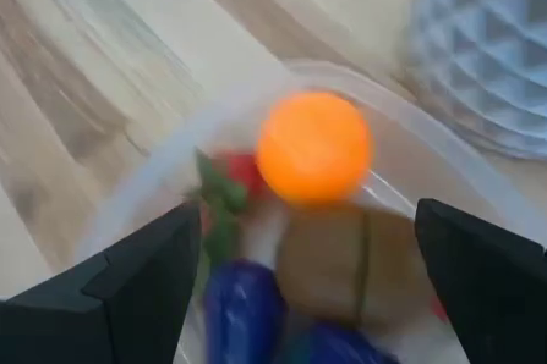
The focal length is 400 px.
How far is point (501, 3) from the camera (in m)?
0.127
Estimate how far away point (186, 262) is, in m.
0.091
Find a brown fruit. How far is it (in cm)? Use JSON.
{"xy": [350, 270], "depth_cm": 14.8}
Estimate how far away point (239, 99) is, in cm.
23.5
